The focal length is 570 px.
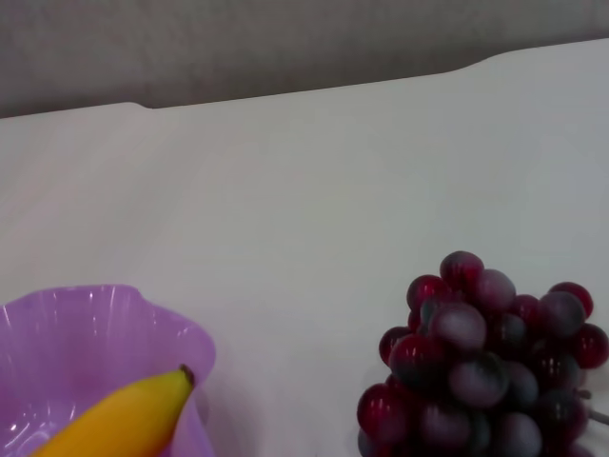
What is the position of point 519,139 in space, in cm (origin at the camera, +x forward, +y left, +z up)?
(38.9, -14.0, 6.1)

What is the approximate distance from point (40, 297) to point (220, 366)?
4.05 inches

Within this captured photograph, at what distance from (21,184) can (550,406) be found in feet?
1.712

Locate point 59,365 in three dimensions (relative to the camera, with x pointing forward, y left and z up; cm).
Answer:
(31.1, 13.4, -7.2)

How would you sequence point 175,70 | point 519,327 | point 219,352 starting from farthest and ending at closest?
point 175,70 → point 219,352 → point 519,327

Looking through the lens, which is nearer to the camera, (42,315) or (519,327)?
(519,327)

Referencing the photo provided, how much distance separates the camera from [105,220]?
1.516 ft

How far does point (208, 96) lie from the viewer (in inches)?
25.01

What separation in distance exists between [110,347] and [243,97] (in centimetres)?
37.9

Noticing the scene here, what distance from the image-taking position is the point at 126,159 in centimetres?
53.9

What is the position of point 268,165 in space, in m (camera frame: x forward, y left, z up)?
(0.458, 0.033, 0.052)

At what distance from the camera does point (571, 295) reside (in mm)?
225

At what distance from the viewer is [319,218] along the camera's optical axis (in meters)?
0.385

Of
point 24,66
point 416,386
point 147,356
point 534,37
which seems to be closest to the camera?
point 416,386

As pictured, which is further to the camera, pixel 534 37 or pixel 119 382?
pixel 534 37

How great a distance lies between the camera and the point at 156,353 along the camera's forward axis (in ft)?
0.924

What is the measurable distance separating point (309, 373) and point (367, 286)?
6.3 cm

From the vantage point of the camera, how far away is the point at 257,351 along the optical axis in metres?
0.308

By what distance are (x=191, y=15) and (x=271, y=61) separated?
0.090 metres

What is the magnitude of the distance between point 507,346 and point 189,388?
0.436 ft

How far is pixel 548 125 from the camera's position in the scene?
1.284ft

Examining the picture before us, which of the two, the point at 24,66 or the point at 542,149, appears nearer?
the point at 542,149

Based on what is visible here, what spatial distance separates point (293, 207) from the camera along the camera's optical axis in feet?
1.323
